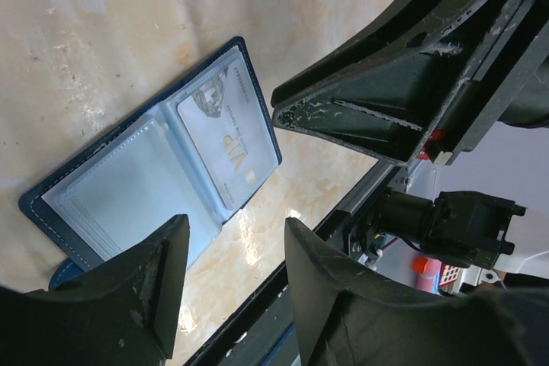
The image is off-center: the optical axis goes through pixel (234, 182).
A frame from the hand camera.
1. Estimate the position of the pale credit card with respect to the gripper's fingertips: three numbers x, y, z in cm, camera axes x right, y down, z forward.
[-0.8, -6.2, 5.1]
